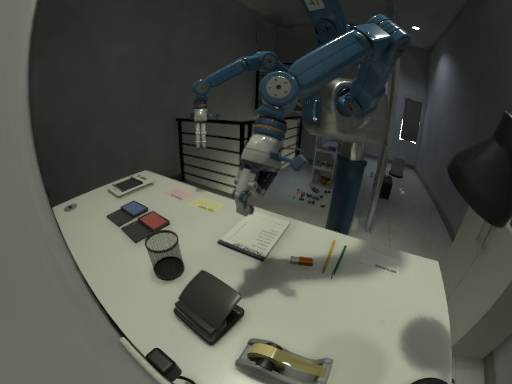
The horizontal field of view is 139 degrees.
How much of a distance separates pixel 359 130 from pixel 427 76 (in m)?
5.054

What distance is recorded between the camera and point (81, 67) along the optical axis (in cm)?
128.7

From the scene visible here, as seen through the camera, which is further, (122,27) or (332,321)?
(122,27)

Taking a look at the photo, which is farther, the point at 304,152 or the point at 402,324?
the point at 304,152

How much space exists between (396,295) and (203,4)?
371.3 cm

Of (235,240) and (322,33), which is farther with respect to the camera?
(322,33)

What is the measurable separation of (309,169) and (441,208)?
232.6 cm

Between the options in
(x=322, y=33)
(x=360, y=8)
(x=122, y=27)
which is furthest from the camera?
(x=360, y=8)

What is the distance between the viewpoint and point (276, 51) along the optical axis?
419.3cm

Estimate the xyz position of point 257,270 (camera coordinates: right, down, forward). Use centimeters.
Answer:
(0.4, 19.8, 50.6)

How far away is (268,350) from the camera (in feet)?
0.827

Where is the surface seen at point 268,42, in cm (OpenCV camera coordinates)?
(27.7, -331.5, 384.4)

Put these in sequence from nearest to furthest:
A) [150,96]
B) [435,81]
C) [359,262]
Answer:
1. [359,262]
2. [150,96]
3. [435,81]

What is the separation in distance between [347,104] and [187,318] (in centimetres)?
78.2

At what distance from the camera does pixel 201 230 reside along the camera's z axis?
65.2cm

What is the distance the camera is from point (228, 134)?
3676 mm

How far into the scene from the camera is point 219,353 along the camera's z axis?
0.298m

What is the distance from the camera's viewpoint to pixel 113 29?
1.382 meters

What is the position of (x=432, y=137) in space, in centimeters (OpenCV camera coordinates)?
(348.7, -107.7, 302.7)

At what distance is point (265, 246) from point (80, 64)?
2.329 metres

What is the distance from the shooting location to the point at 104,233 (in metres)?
0.581

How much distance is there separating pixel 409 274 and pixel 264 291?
0.423 metres

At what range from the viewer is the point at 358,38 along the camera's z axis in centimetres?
29.3
